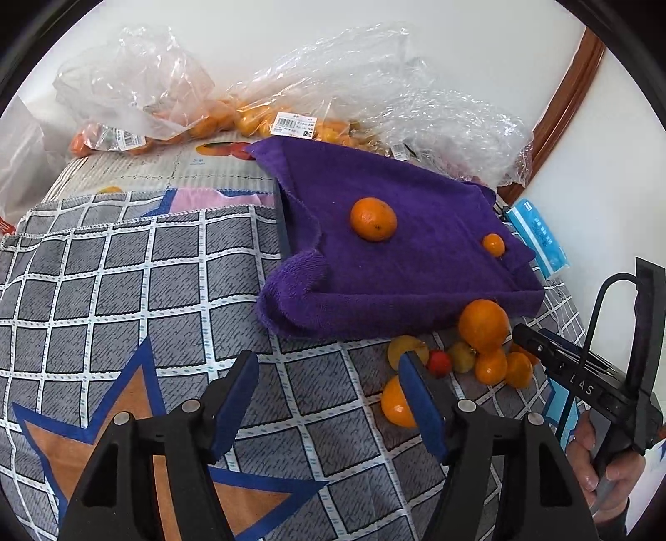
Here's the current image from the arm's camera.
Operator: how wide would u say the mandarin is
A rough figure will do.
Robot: 4 centimeters.
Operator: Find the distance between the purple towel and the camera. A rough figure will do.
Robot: 21 centimeters.
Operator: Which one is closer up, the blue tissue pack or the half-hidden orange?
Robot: The half-hidden orange.
